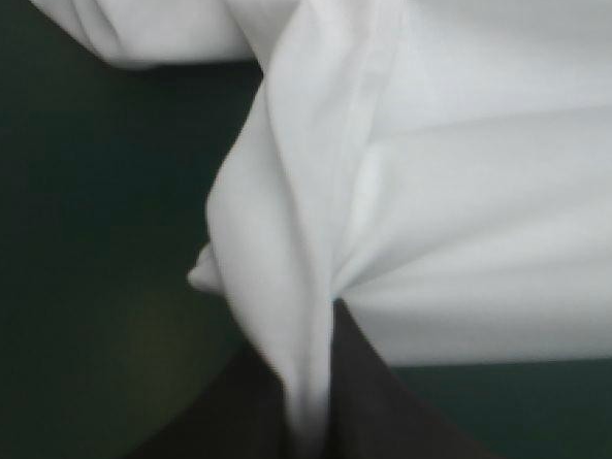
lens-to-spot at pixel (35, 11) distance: 22.5 cm
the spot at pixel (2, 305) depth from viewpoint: 23.3 cm
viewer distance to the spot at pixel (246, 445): 6.5 cm
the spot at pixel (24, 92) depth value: 22.7 cm
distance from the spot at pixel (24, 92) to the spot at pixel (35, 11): 3.6 cm
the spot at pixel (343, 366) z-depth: 8.7 cm
